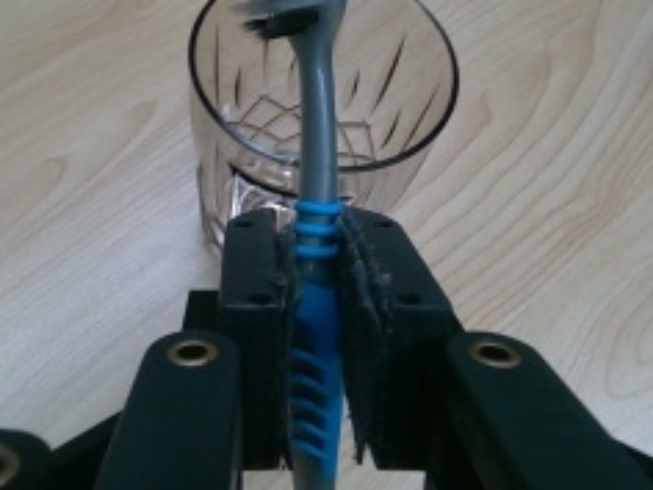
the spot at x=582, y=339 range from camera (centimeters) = 26.2
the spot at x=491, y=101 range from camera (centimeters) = 30.8
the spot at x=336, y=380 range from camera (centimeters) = 10.2
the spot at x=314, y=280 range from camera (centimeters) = 10.2
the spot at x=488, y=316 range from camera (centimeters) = 25.8
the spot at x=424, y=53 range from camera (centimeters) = 19.0
